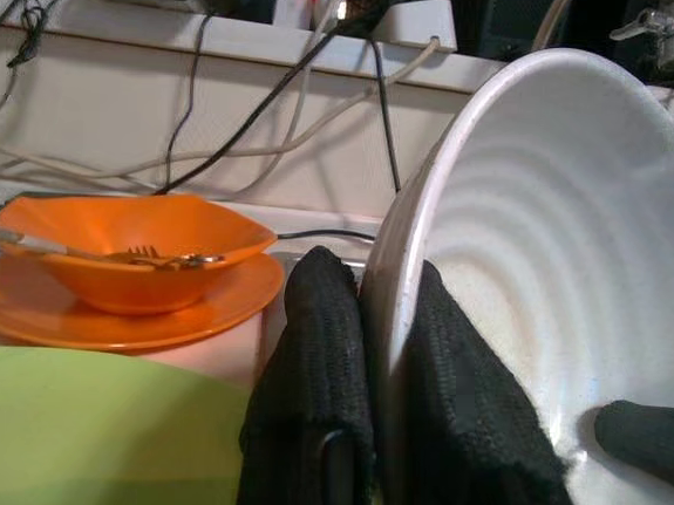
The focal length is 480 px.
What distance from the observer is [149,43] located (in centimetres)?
48.0

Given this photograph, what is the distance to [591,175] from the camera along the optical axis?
16.1 centimetres

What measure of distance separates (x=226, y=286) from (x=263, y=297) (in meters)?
0.031

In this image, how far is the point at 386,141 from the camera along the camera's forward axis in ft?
1.817

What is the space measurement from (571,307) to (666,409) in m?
0.044

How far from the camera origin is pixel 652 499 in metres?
0.155

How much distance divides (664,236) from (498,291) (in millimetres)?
63

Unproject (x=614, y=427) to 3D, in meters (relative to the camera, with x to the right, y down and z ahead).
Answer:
(0.096, 0.060, 0.162)

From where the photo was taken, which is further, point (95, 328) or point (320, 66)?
point (320, 66)

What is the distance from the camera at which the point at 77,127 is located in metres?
0.516

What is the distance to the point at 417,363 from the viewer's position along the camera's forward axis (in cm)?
6.4

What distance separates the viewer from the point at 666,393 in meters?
0.168

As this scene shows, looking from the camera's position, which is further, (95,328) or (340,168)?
(340,168)

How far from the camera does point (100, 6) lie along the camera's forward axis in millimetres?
458

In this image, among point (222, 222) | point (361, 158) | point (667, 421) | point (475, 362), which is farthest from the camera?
point (361, 158)

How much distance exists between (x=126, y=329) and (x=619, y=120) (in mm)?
295

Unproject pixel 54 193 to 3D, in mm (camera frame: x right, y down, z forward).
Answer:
(-316, -65, 511)

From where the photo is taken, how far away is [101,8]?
18.05 inches

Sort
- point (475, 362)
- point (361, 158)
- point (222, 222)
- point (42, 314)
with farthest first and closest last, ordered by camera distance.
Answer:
point (361, 158)
point (222, 222)
point (42, 314)
point (475, 362)

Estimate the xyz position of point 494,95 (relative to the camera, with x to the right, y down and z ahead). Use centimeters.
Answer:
(3.1, -3.1, 9.0)

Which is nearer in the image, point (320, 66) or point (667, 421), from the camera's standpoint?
point (667, 421)

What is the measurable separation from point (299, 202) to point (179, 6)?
249mm

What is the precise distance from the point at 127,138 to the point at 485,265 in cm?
48.5
